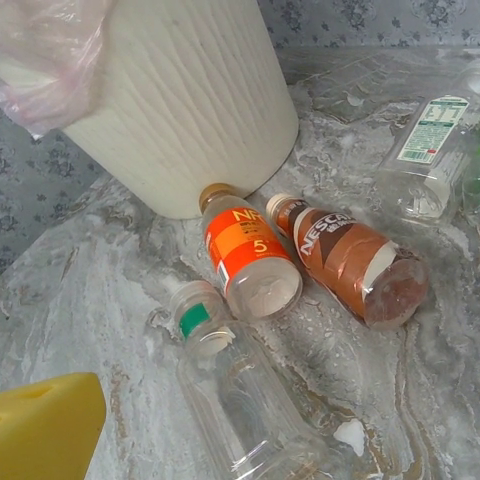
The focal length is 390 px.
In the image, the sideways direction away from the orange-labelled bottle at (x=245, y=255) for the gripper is right.
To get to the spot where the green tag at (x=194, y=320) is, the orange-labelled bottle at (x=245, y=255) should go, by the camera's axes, 4 cm to the left, 5 cm down and 0 cm forward.
